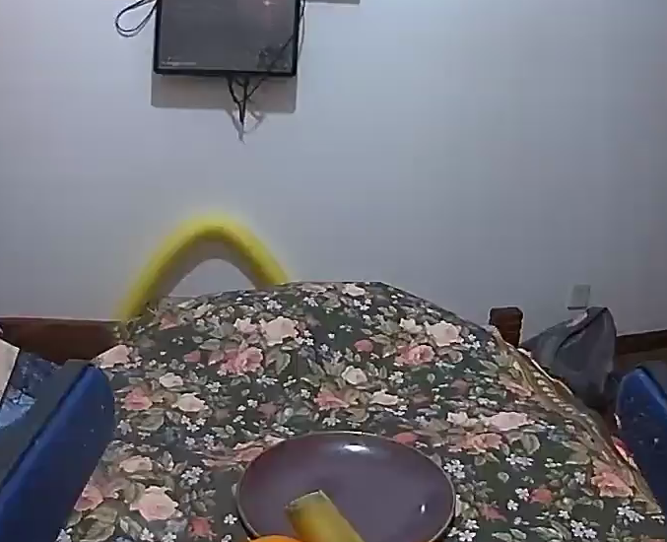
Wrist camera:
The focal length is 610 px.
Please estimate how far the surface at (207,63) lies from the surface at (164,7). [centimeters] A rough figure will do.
20
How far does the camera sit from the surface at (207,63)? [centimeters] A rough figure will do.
153
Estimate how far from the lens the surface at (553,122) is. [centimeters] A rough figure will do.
183
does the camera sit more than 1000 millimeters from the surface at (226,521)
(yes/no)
no
